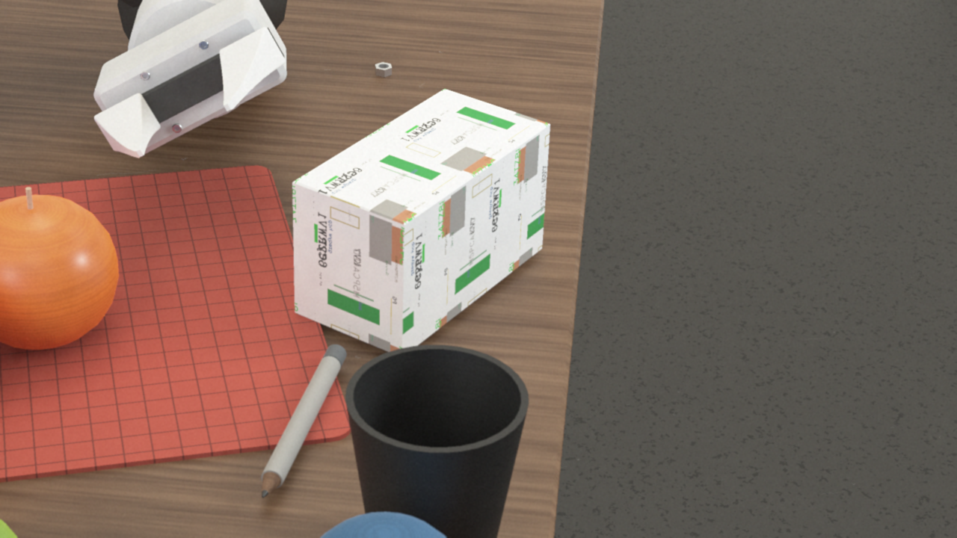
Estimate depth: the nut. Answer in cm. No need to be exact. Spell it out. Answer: One hundred eleven centimetres.
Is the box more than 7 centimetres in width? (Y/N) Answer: Y.
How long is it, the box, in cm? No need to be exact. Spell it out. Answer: Fifteen centimetres.
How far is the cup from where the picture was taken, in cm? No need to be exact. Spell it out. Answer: Seventy-four centimetres.
